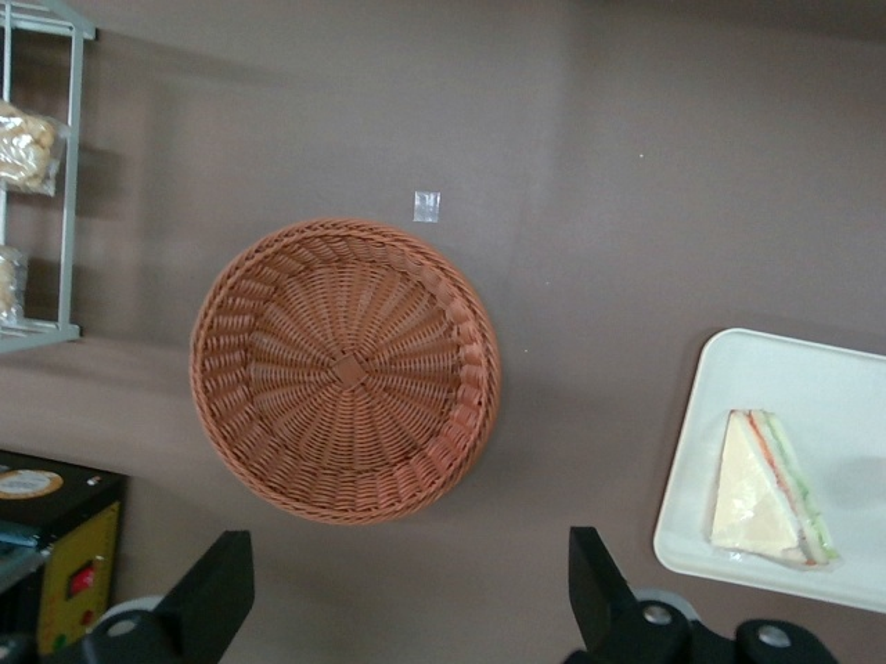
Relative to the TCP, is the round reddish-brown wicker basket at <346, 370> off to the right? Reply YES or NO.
NO.

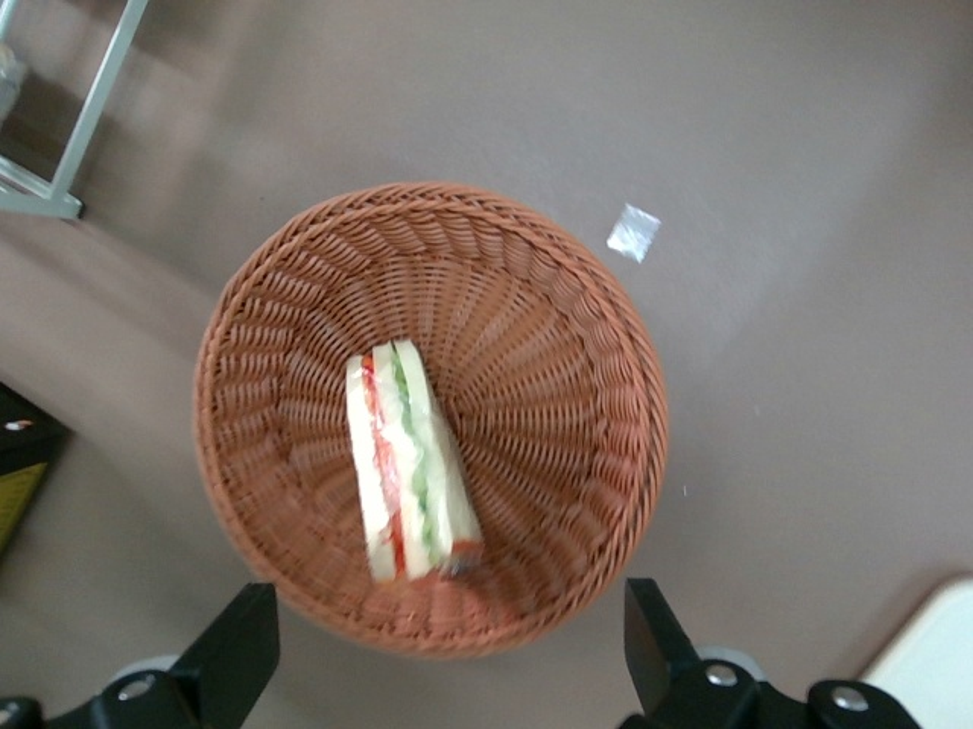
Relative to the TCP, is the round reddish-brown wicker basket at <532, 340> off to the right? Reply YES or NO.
YES.

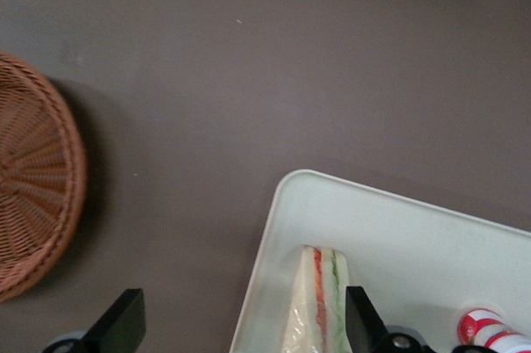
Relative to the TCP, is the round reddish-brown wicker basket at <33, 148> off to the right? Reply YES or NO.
NO.

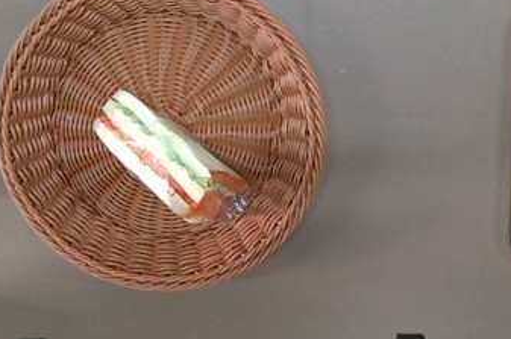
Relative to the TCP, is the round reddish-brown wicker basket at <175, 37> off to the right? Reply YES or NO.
NO.

